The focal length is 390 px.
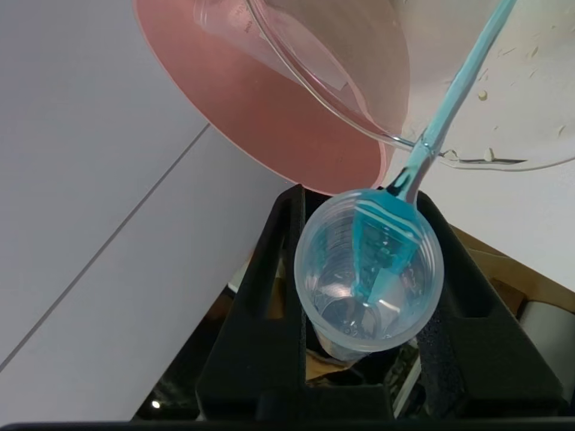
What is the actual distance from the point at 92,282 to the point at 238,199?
226 mm

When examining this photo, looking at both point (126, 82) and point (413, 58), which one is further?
point (126, 82)

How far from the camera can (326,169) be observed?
248 millimetres

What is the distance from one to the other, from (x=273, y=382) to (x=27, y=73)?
253 mm

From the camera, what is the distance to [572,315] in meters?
1.354

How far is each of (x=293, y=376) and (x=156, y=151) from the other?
33.1cm

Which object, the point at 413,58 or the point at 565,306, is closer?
the point at 413,58

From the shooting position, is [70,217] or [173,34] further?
[70,217]

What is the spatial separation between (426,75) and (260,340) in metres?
0.210

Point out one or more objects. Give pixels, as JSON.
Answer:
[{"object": "thin blue stream", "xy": [457, 90]}, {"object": "clear tube", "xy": [241, 35]}]

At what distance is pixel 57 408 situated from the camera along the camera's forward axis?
42.4cm

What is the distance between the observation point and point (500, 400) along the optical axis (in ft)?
0.196

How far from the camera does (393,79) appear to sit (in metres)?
0.160

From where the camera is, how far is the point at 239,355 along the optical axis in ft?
0.237

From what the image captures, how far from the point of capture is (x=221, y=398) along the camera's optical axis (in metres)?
0.066

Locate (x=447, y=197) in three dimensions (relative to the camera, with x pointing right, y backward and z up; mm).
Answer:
(137, -319, 15)

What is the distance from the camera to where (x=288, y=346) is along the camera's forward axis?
2.88 inches

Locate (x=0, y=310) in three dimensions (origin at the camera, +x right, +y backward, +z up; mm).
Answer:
(-217, -312, -72)
